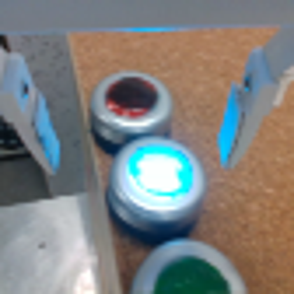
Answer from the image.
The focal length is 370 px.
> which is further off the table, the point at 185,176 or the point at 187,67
point at 185,176
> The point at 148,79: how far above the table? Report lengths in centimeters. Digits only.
4.0
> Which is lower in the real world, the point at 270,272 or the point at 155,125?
point at 270,272
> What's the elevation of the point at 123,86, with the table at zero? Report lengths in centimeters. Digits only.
4.2
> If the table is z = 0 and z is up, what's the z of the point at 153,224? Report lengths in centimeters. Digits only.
3.0
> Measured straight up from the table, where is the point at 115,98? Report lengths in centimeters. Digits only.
4.2
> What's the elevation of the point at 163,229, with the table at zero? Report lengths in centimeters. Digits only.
2.6
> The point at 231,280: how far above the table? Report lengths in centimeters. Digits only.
3.7
